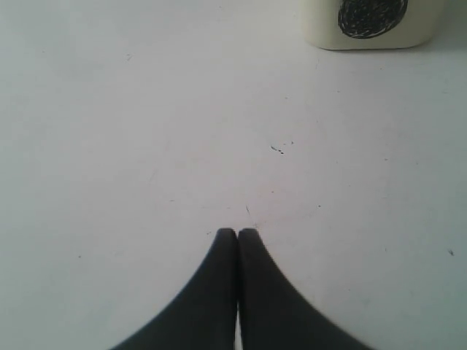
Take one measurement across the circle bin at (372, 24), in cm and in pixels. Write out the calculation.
True size: about 14.4 cm
Opposite edges: (302, 24), (436, 24)
Size in pixels = 436 - 302 = 134 px
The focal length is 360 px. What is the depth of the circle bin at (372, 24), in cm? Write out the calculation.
Distance = focal length * true size / size in pixels = 360 * 14.4 / 134 = 38.7 cm
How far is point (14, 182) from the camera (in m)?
0.324
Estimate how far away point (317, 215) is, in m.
0.270
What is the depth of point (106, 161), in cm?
33.3
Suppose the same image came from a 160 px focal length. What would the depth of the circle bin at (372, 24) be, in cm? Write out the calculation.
Distance = focal length * true size / size in pixels = 160 * 14.4 / 134 = 17.2 cm
